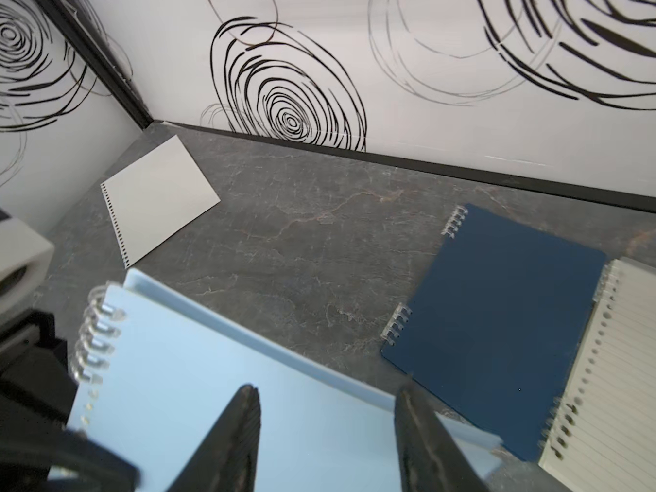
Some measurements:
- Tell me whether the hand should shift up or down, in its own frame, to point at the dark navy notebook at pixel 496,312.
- down
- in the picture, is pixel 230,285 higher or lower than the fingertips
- higher
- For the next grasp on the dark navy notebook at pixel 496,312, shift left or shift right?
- right
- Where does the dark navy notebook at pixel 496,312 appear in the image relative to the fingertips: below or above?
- above
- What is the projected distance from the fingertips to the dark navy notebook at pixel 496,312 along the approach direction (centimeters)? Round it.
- approx. 20 cm
